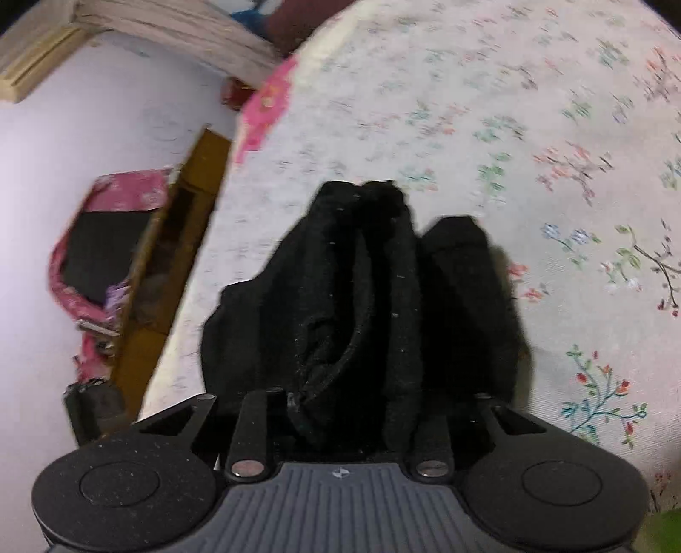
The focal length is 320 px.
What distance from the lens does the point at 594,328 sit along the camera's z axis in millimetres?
108

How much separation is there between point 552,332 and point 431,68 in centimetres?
31.3

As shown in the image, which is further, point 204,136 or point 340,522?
point 204,136

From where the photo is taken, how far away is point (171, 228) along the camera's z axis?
45.31 inches

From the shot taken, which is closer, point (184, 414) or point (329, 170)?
point (184, 414)

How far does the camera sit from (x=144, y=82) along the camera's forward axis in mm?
1432

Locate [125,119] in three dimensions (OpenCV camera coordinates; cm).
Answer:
(-135.2, -110.7, 136.4)

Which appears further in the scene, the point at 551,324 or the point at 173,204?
the point at 173,204

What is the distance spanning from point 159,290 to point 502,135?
3.977ft

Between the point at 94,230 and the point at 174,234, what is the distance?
504 mm

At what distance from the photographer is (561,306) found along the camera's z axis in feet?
0.406

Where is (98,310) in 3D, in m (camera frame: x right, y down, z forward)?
(-1.092, 0.055, 1.092)

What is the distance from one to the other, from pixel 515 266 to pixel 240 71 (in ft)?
7.493

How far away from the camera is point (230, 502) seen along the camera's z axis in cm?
4.6

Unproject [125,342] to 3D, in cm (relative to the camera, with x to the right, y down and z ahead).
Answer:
(-80.5, 16.3, 95.3)

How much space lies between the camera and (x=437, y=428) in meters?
0.071

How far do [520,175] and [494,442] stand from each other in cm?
15.9

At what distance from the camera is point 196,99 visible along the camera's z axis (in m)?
1.696

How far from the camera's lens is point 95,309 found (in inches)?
42.77

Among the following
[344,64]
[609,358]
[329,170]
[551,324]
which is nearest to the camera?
[609,358]

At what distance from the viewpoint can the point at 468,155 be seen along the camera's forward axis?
0.632ft

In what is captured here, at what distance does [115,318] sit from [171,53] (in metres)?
2.025

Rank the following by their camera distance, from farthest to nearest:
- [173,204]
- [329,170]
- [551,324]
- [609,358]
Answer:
[173,204] > [329,170] > [551,324] > [609,358]
